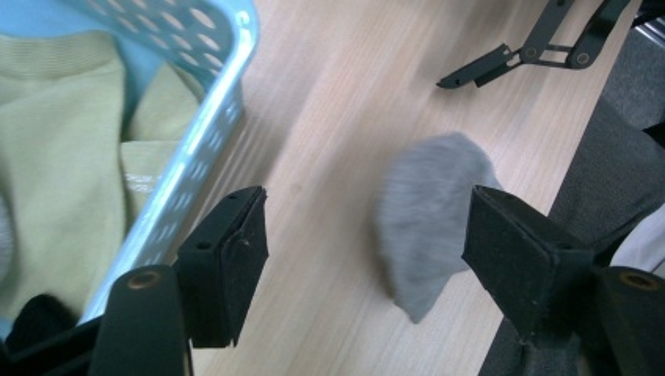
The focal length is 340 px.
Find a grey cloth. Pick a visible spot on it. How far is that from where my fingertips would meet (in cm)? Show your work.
Where the fingertips would meet: pixel (361, 210), depth ≈ 11.4 cm
Grey cloth: pixel (432, 212), depth ≈ 19.5 cm
Forward = object depth - fingertip depth = 19.5 - 11.4 = 8.1 cm
Right of the fingertips ≈ 4.7 cm
Down from the fingertips ≈ 0.6 cm
Total distance = sqrt(forward^2 + right^2 + down^2) = sqrt(8.1^2 + 4.7^2 + 0.6^2) = 9.4 cm
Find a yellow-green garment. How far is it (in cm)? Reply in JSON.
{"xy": [54, 157], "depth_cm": 15.3}
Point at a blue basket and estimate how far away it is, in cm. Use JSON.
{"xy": [212, 118], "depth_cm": 10.1}
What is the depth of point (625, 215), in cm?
31.8
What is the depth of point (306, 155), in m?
0.190
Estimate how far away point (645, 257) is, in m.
0.309
